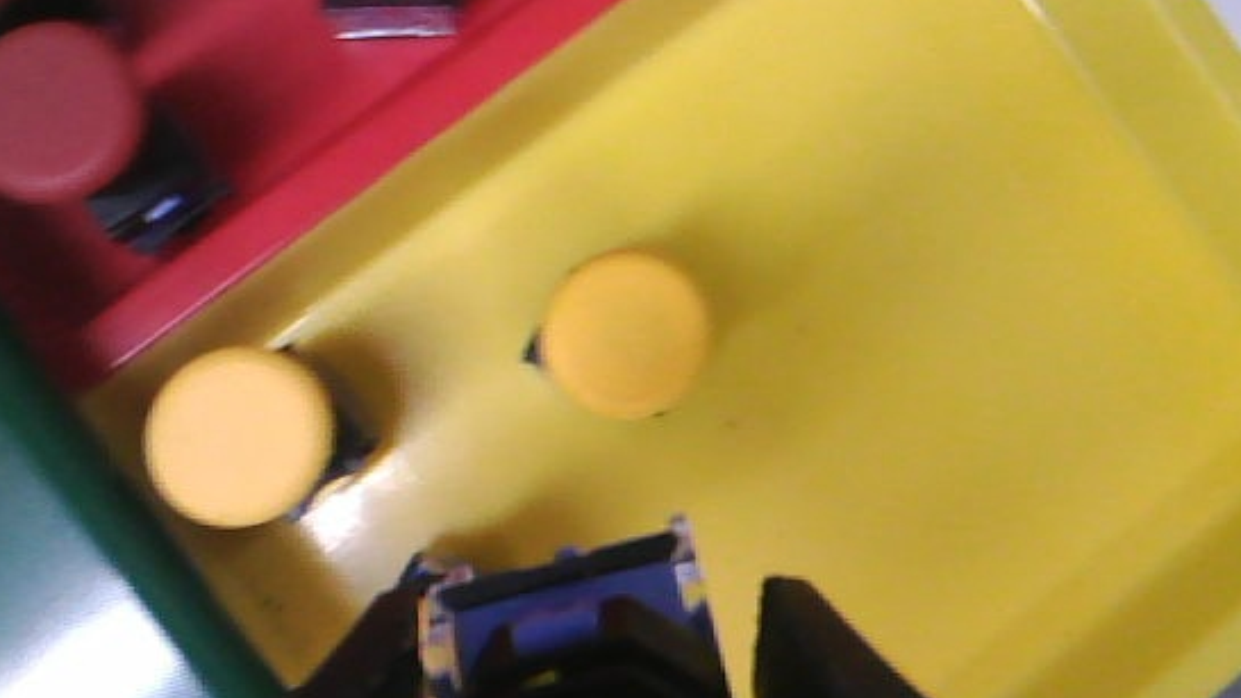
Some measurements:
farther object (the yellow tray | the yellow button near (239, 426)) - the yellow tray
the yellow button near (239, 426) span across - 0.039 metres
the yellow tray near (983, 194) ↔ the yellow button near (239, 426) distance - 0.223 metres
